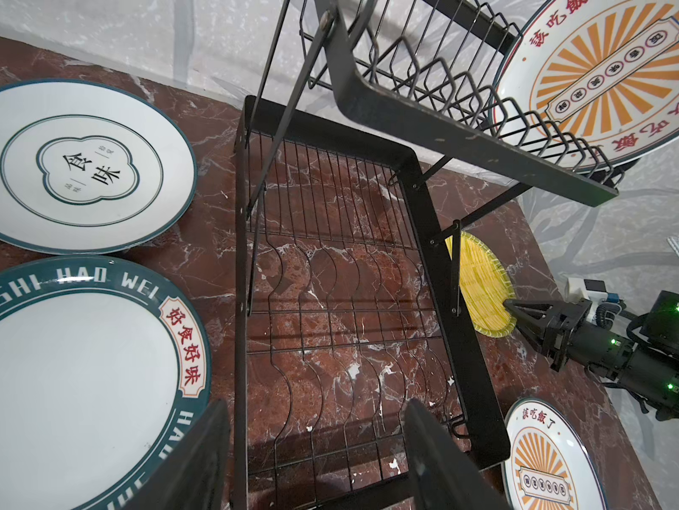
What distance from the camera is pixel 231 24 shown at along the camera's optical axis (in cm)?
37.0

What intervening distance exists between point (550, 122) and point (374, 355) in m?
0.294

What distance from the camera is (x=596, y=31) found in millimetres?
273

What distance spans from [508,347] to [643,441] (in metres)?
0.354

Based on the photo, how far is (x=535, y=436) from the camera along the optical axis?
438 mm

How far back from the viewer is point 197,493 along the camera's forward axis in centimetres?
7.4

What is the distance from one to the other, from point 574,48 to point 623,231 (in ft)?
1.718

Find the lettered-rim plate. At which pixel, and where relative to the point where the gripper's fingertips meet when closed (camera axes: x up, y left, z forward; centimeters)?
(47, 388), offset (-4.5, 21.7, 10.7)

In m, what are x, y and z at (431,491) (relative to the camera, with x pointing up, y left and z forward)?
(-0.060, -0.024, 0.079)

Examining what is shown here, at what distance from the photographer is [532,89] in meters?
0.308

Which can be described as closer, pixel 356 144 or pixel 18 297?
pixel 18 297

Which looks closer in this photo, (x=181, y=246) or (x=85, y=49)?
(x=181, y=246)

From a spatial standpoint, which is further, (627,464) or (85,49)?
(627,464)

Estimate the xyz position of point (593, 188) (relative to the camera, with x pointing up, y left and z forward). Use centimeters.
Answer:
(4.8, -19.3, 23.2)

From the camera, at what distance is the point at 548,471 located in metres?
0.425

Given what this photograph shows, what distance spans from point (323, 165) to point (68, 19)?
0.361 meters

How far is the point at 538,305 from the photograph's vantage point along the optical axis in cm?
48.5

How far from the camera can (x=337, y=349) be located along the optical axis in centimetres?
34.4
